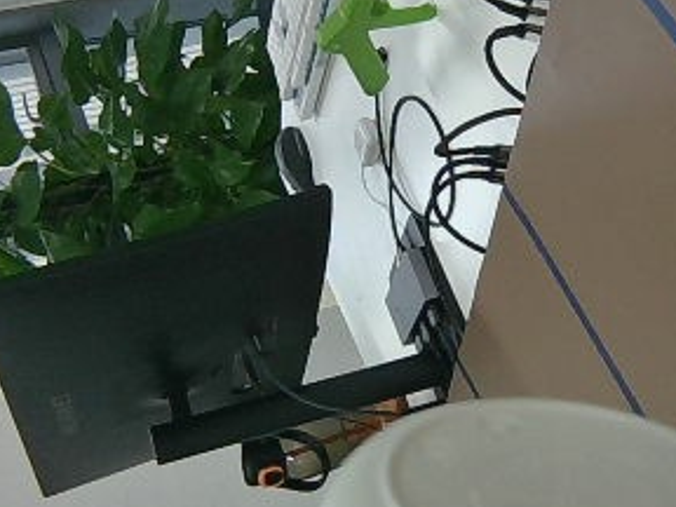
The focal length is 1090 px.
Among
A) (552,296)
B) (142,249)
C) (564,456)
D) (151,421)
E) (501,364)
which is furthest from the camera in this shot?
(151,421)

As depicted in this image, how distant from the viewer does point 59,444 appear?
1187mm

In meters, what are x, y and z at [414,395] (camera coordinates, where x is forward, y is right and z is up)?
(1.243, 0.087, -0.162)

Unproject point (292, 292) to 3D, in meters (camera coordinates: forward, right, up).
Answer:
(1.100, -0.045, -0.038)

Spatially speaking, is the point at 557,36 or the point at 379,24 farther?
the point at 379,24

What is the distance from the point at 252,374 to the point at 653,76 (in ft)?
2.398

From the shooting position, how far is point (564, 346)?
29.78 inches

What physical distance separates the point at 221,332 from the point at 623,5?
0.636 m

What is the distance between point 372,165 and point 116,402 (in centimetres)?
39.4

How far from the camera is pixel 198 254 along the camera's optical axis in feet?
3.232

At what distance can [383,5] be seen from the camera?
963mm

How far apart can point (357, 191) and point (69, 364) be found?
1.539 ft

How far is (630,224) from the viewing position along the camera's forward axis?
628mm

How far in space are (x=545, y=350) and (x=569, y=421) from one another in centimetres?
66.5

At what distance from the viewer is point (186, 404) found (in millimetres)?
1178

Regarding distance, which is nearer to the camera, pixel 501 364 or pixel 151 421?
pixel 501 364

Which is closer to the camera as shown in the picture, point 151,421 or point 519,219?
point 519,219

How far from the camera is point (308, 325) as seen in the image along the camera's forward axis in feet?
3.839

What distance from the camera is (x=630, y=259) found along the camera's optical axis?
639 mm

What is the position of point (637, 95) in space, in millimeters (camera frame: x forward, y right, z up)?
(587, 164, 87)

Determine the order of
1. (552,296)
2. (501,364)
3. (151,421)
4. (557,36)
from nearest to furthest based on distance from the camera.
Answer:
1. (557,36)
2. (552,296)
3. (501,364)
4. (151,421)

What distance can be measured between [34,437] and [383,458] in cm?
108.4

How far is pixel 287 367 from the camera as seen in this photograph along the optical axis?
1241 millimetres
